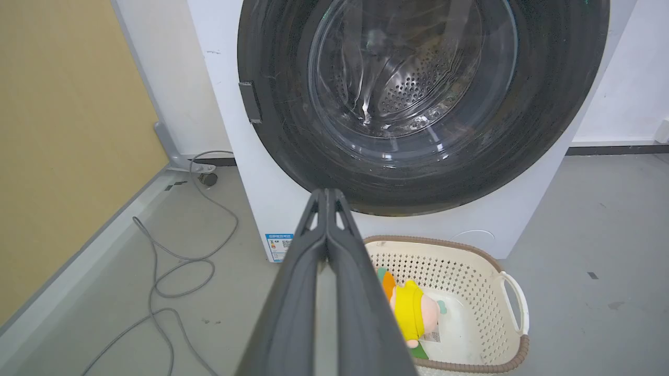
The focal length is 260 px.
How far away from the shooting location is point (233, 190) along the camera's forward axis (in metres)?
1.02

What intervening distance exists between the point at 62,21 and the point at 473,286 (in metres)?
1.22

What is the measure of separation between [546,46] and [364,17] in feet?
0.82

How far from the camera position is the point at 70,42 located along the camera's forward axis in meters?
0.65

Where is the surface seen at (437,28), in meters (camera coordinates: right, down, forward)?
(0.159, -0.233, 0.380)

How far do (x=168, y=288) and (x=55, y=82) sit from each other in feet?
2.03

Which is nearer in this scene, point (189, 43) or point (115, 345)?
point (115, 345)

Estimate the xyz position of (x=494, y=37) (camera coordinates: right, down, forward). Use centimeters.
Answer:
(24.0, -21.4, 36.7)

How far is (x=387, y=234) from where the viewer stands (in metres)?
0.59

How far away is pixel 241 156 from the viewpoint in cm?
48.5

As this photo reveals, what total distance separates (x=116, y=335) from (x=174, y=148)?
2.334ft

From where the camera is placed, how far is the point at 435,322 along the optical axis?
19.81 inches

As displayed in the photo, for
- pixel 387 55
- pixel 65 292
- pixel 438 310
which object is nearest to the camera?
pixel 387 55

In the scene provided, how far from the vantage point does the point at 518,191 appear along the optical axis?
1.660ft

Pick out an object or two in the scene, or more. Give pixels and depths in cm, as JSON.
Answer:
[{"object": "yellow panel", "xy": [63, 130], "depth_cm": 65.7}]

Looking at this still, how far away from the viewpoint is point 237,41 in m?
0.35

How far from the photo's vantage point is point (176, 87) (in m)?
0.95

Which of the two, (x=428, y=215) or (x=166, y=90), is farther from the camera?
(x=166, y=90)
